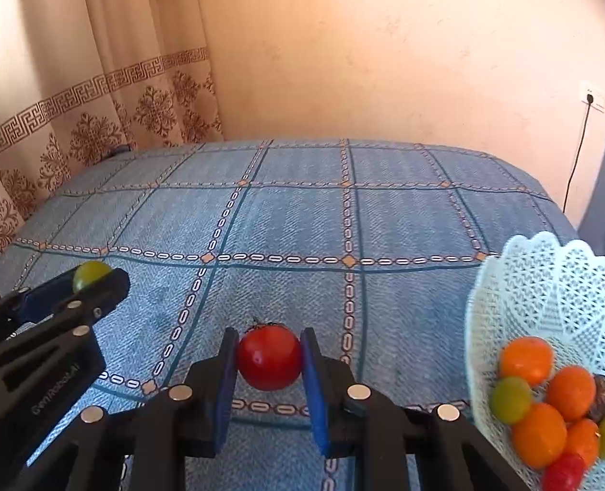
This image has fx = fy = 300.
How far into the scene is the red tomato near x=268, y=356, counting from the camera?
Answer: 0.101 m
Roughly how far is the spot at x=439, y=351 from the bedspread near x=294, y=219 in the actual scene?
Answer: 0.181 m
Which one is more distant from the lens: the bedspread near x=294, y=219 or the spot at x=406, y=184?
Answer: The spot at x=406, y=184
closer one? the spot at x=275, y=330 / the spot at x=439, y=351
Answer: The spot at x=275, y=330
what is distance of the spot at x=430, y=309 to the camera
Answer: 0.203 m
